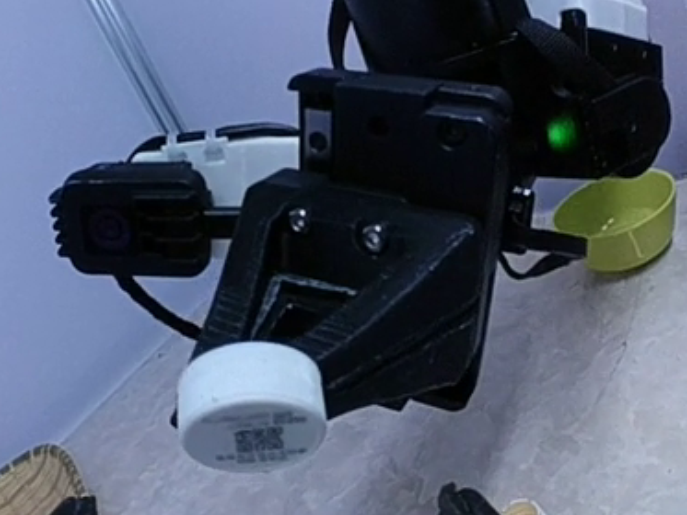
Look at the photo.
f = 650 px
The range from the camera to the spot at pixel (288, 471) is 49.1 cm.
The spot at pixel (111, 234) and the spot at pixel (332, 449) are 33.9 cm apart.
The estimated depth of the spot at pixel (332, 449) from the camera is 49.5 cm.
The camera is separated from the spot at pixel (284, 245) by 17.1 cm.
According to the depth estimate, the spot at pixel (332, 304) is 16.8 cm from the camera.
